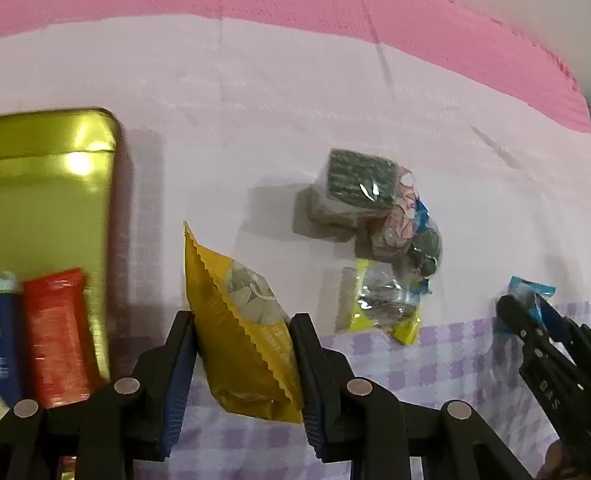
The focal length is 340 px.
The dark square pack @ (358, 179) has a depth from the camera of 16 centimetres.
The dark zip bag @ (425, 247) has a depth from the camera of 19 centimetres.
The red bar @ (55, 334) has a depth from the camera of 14 centimetres.
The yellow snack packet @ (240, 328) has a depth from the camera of 9 centimetres.
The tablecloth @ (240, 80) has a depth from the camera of 22 centimetres.
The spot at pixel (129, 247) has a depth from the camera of 17 centimetres.
